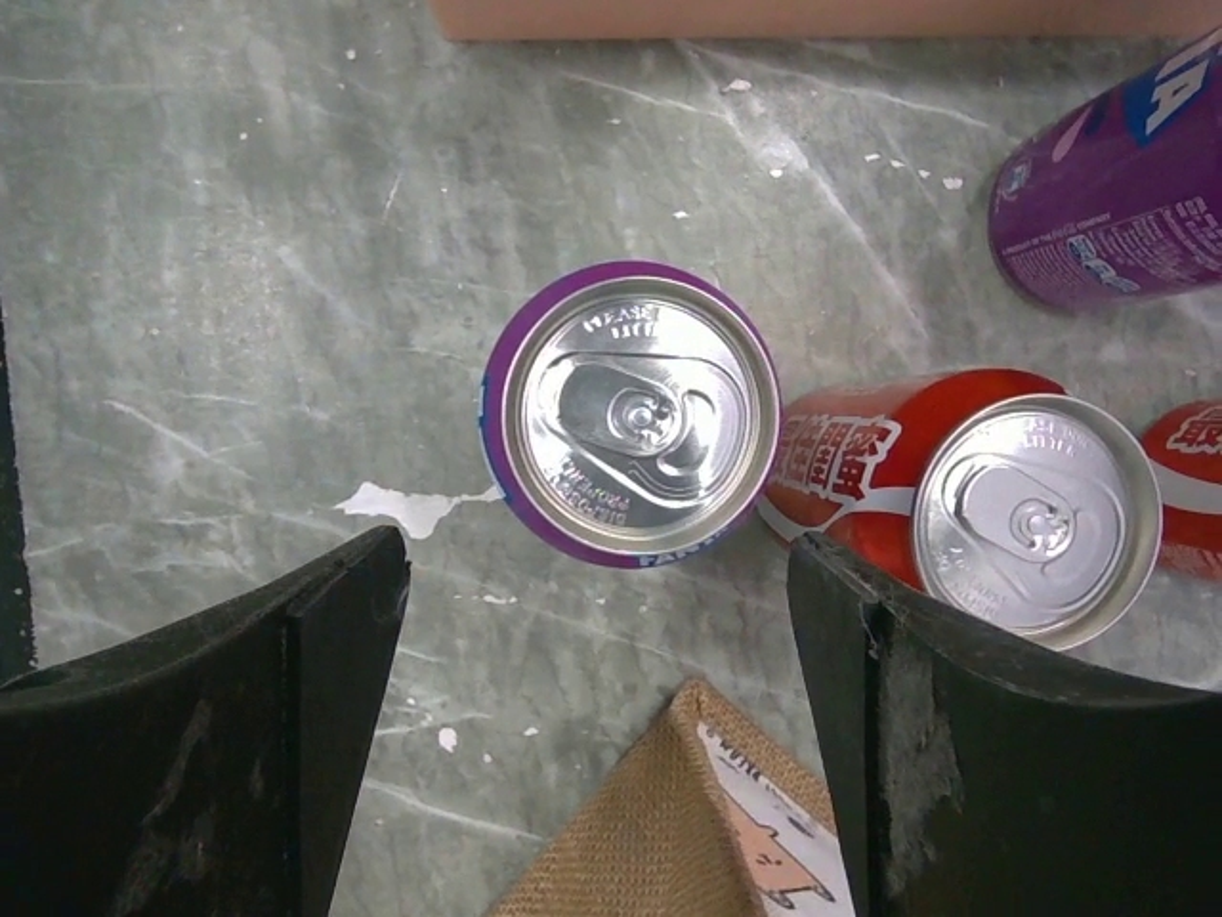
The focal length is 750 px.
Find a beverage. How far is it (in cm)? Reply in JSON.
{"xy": [1180, 444], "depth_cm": 24.8}
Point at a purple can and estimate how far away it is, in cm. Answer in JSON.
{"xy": [631, 405], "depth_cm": 14.6}
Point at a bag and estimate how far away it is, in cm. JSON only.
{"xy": [707, 826], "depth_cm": 20.4}
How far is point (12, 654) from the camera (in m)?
0.251
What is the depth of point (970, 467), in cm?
15.3
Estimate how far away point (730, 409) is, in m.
0.149
